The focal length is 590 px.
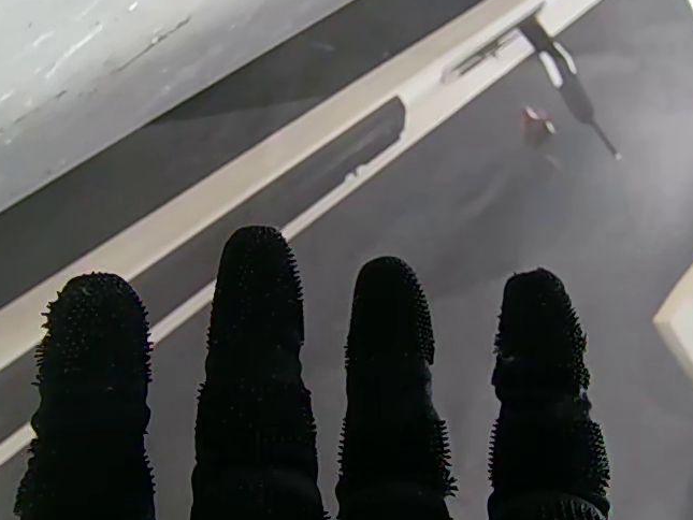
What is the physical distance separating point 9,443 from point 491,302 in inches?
20.36

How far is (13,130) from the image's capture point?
40.4 centimetres

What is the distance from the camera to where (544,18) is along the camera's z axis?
0.86 meters

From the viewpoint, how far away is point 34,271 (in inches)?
20.59

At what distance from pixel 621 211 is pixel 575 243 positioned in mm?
114

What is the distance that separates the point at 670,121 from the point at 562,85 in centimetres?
23.3

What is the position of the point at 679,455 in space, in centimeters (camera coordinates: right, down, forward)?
(47.0, 27.5, 79.7)

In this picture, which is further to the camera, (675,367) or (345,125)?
(675,367)

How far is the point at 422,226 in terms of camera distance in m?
0.71

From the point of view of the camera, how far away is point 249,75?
65.4 cm

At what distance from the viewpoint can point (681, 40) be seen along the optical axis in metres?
0.98

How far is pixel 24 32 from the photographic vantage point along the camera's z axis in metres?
0.32

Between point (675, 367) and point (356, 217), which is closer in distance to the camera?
point (356, 217)

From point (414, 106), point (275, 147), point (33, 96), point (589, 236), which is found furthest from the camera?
point (589, 236)

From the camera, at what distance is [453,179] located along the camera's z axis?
74.2cm

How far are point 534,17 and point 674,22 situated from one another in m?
0.32

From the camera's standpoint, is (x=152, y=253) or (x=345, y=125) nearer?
(x=152, y=253)

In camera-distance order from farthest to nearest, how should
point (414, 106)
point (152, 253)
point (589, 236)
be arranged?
point (589, 236) → point (414, 106) → point (152, 253)

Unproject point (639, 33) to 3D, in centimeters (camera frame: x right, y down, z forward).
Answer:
(49.1, -37.8, 93.5)

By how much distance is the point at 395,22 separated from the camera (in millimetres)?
755

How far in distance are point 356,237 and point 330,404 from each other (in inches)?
7.30

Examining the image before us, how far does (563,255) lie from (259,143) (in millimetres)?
435

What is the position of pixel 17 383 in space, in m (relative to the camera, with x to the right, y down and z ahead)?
(-0.265, 0.100, 0.500)
